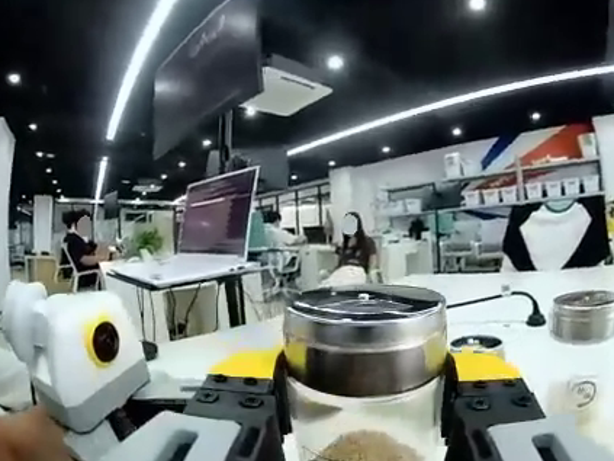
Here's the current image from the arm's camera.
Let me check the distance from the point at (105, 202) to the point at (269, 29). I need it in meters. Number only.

3.15

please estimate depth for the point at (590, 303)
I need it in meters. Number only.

0.13

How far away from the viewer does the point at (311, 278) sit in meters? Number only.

4.08

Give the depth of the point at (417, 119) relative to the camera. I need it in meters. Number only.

4.65

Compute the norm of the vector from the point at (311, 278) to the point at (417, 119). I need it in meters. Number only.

3.10

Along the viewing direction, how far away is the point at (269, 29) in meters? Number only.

2.52

